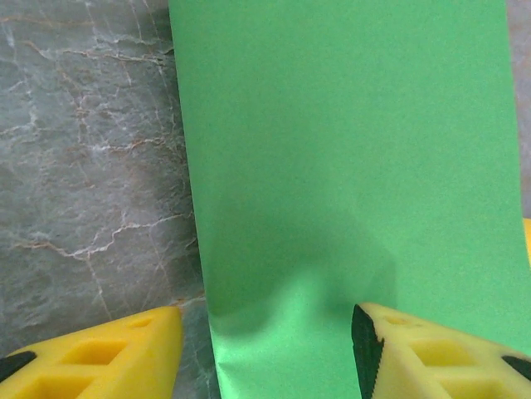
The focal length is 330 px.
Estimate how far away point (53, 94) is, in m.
0.095
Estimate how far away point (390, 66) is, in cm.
10.5
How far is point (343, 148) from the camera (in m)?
0.105
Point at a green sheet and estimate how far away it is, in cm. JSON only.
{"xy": [351, 125], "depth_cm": 10.5}
